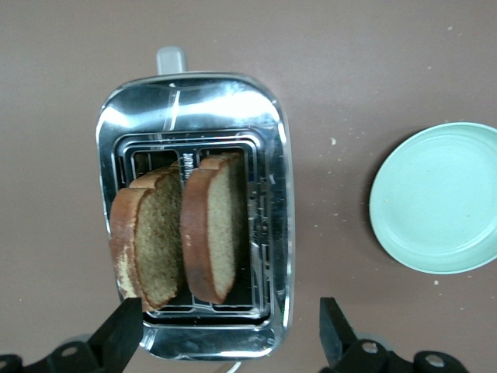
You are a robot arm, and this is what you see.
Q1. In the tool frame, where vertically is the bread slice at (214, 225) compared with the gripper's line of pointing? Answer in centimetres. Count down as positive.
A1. -3.4

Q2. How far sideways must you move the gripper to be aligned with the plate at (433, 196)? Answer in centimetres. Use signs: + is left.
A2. -25.3

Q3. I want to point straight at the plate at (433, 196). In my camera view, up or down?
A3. up

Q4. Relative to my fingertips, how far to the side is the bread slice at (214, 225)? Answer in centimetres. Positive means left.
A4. 1.5

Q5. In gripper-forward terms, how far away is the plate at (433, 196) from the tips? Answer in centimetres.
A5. 23.7

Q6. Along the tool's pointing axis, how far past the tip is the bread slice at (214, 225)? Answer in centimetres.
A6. 4.7

